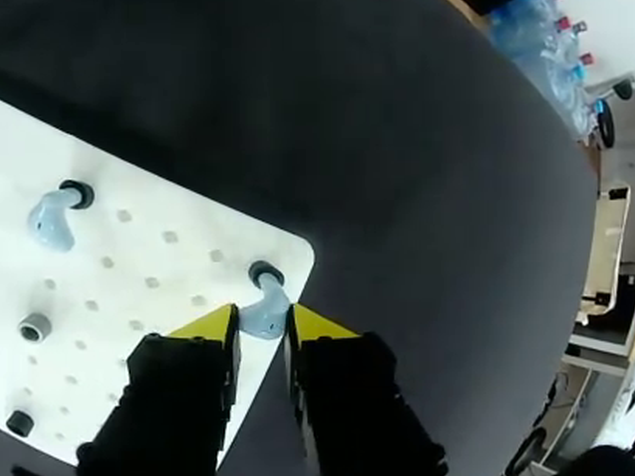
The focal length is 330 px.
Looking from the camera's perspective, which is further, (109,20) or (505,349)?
(505,349)

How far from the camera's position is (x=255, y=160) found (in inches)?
5.33

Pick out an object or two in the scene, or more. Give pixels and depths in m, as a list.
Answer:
- small pale blue earbud (263, 318): 0.100 m

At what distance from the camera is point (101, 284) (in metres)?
0.107

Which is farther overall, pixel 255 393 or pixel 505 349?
pixel 505 349

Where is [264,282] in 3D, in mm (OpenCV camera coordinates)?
(-18, 16, 114)

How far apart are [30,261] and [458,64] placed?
0.260 m

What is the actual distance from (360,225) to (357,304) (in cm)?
4.0

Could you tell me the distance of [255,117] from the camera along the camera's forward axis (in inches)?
5.24

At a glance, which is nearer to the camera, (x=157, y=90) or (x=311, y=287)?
(x=157, y=90)

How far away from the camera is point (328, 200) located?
15.1 centimetres

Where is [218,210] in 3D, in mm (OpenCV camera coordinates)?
(-39, -11, 124)

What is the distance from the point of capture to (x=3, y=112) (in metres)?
0.081

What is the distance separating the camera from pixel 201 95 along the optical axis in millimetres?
123

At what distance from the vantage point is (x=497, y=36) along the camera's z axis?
1183mm

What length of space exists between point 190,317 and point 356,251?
82 millimetres

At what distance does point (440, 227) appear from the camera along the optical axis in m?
0.181

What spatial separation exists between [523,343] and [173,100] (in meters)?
0.317
